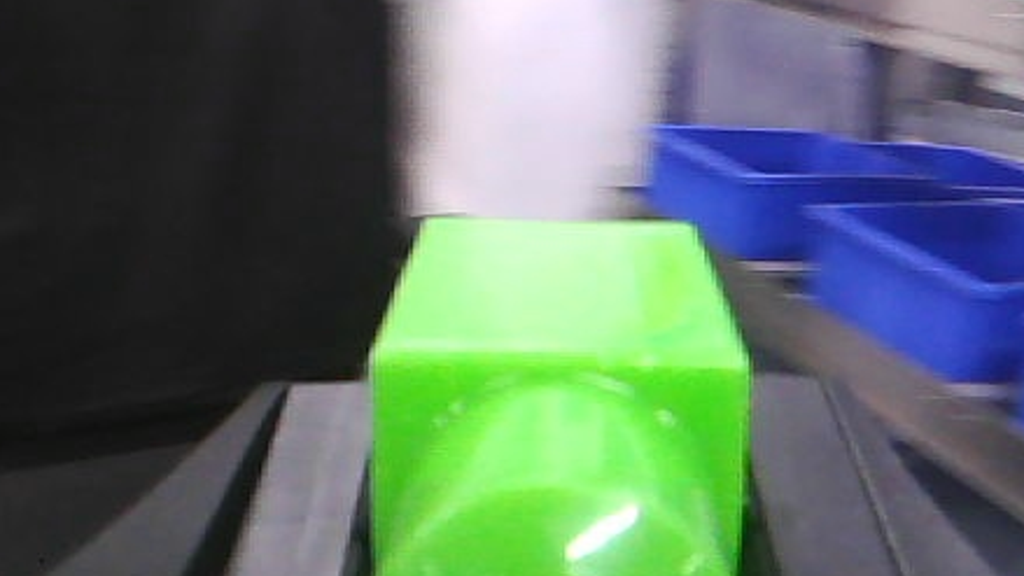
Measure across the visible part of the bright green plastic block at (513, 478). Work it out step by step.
Actual size ≈ 3.0 cm
Edge pixels: (371, 477), (749, 481)
Size in pixels = √((749 - 371)² + (481 - 477)²) = 378 px
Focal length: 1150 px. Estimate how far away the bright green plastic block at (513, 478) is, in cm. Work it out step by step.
Depth = focal length · actual size / size in pixels = 1150 · 3.0 / 378 = 9.1 cm
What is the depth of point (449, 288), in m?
0.10
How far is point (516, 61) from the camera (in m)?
2.42
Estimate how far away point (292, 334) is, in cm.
139.9
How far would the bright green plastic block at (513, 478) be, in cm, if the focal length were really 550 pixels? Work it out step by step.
Depth = focal length · actual size / size in pixels = 550 · 3.0 / 378 = 4.4 cm
